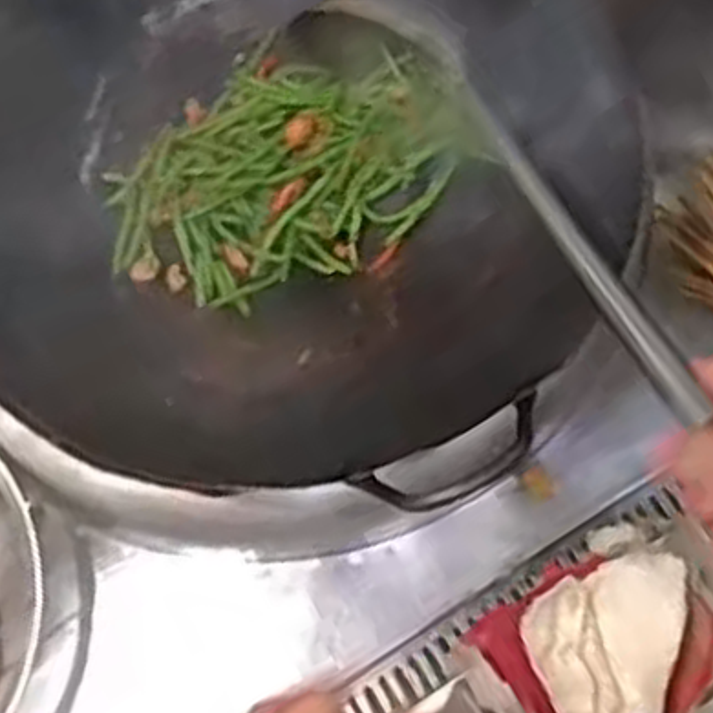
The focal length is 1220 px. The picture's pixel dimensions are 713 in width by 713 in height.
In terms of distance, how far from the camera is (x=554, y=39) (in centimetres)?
73.1

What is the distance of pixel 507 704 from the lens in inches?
27.62

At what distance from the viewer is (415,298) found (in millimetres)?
811

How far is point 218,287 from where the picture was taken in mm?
833

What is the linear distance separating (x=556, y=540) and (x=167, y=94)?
1.353 ft

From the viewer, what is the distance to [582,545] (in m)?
0.83

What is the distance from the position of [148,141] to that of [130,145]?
12 mm

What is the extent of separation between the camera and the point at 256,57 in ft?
2.85

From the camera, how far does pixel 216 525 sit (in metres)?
0.81

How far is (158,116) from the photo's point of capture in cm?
85.6

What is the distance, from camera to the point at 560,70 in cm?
74.1

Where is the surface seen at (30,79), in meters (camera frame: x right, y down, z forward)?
(-0.207, -0.178, 0.796)

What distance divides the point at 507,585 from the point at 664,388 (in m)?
0.29

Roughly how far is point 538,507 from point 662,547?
14.1 cm

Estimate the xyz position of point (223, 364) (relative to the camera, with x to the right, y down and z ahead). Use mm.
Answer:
(-84, 3, 810)

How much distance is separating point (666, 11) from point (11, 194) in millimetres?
560

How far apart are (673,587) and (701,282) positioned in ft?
0.77

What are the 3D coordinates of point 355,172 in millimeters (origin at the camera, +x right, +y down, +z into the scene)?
(-1, -127, 836)
